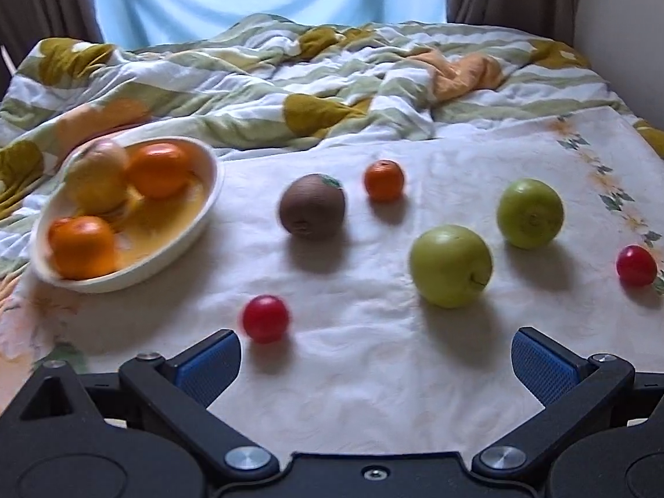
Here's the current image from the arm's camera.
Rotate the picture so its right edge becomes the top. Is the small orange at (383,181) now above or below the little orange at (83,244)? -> above
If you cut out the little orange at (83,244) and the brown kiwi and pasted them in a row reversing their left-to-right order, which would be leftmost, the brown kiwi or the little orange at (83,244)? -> the brown kiwi
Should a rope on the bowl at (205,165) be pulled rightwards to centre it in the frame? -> yes
